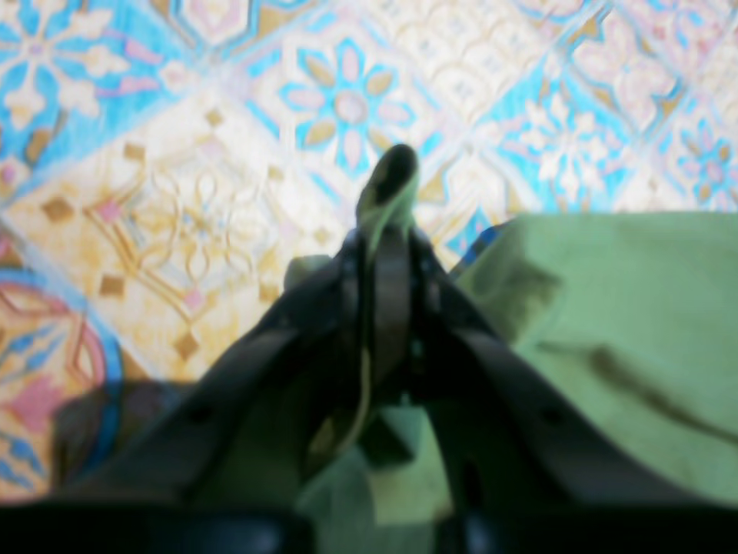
Query: Estimate depth: the spot at pixel 409,324.
Result: 93 millimetres
Query: Which object has the greater depth, the spot at pixel 124,322 or the spot at pixel 337,186?
Result: The spot at pixel 337,186
Query: From the camera's point of view, is the spot at pixel 156,160 more than 200 millimetres away? Reply YES or NO.
Result: NO
Query: Estimate the camera's range to the spot at pixel 235,121.
Result: 176 millimetres
Query: How far is it from the spot at pixel 337,186 over to the spot at pixel 156,160?
Result: 70 millimetres
Query: What is the Euclidean distance between the spot at pixel 235,121 and the spot at pixel 344,160?
Result: 47 millimetres
